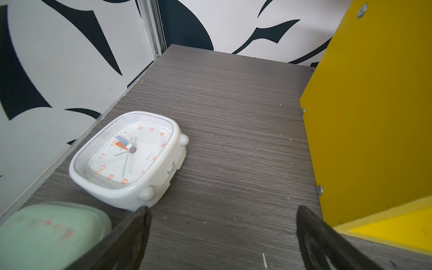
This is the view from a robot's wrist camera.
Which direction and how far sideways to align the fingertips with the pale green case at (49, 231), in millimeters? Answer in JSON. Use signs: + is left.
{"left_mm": 121}
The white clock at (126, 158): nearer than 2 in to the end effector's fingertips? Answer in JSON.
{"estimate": false}
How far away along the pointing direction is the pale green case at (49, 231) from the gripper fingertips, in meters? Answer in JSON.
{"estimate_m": 0.005}
